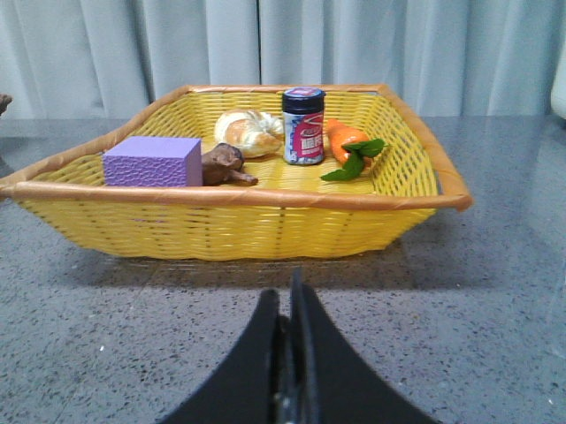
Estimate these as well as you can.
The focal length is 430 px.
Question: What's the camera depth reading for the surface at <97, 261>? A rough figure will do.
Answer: 33 centimeters

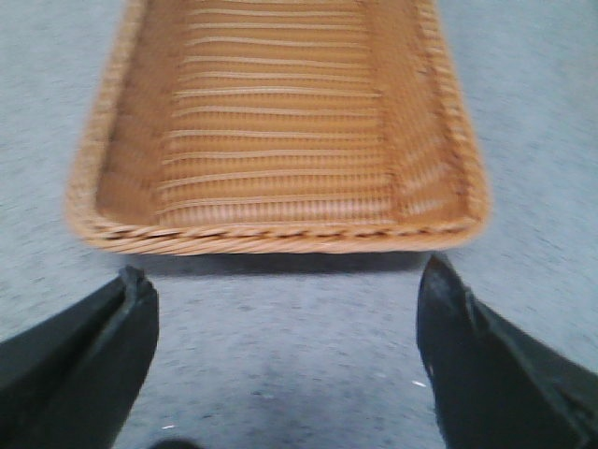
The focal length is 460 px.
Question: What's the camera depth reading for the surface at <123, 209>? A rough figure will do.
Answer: 28 centimeters

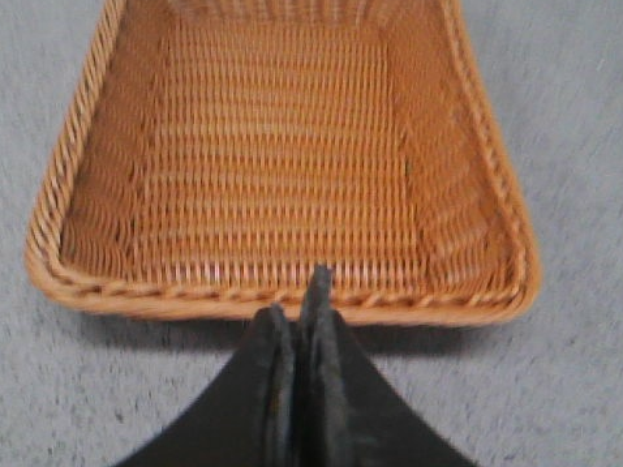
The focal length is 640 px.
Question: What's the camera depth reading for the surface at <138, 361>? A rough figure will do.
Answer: 33 centimeters

